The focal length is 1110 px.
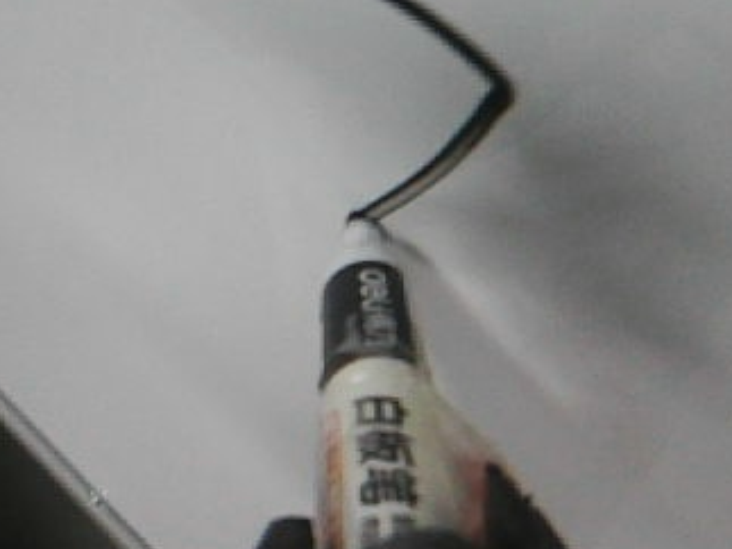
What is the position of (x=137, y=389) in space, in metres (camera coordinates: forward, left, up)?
(0.314, 0.064, -0.032)

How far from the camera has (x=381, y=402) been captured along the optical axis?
127 millimetres

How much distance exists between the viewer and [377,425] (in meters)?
0.12

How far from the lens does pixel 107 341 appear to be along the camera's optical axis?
12.36 inches

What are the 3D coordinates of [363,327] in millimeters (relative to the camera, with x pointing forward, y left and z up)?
(147, 0, -7)

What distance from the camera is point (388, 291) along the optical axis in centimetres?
15.9

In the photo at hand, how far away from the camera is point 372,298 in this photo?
156 mm

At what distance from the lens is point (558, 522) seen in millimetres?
222

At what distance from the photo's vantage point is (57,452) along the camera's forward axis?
36.4 centimetres

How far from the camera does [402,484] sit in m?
0.11

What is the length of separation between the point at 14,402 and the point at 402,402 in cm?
26.7

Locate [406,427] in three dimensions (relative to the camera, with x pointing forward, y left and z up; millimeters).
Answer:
(123, -5, -17)

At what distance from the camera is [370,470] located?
11.5 cm
